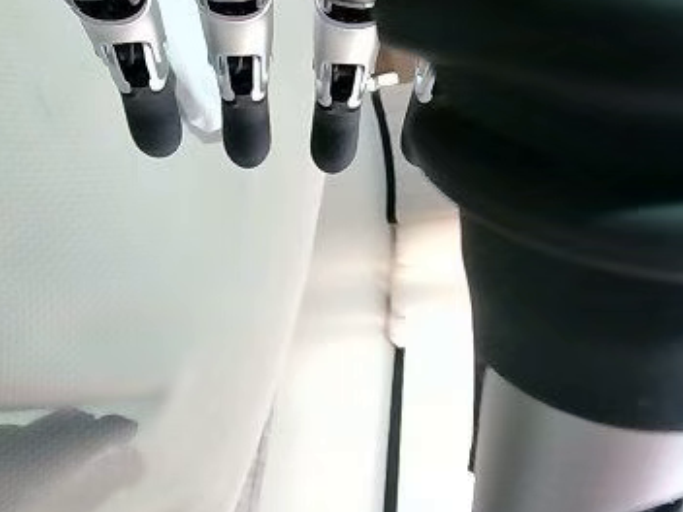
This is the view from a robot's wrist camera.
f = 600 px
Query: Where along the depth axis is the point at (x=66, y=317), counting from the camera in centimeters?
Result: 24.3 cm
Query: So how far away from us is the point at (x=181, y=303) in this picture in centimeters?
Result: 30.3 cm
Query: please estimate depth for the point at (x=123, y=437)
[centimeters]
Result: 29.1 cm
Query: Which is closest to the camera between the point at (x=404, y=10) and the point at (x=538, y=431)?
Result: the point at (x=404, y=10)
Query: How far would I have to move to get from the point at (x=181, y=303) to the point at (x=24, y=419) in a straight line in centimeters?
Result: 9.1 cm
Query: What's the depth of the point at (x=78, y=332) in this frame in centimeters?
Result: 24.9 cm
